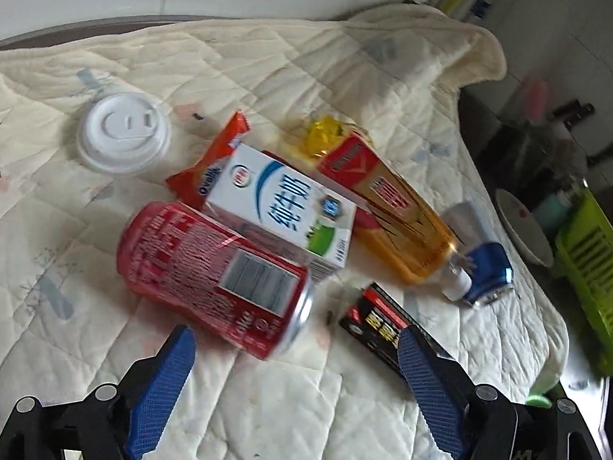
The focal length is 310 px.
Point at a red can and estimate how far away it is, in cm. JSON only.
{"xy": [178, 256], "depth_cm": 15.4}
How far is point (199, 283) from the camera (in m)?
0.15
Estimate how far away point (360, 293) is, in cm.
26.4
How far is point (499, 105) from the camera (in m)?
0.54
